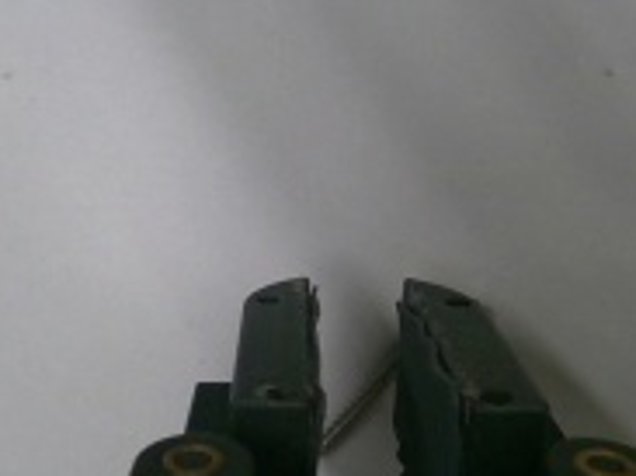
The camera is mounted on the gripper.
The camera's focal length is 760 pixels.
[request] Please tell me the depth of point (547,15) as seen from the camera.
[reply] 14 cm
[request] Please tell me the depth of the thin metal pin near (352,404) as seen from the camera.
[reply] 12 cm
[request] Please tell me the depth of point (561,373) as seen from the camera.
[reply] 12 cm
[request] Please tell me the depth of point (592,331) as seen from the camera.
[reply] 12 cm
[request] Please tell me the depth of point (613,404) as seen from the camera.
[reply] 12 cm
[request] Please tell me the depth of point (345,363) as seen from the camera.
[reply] 12 cm
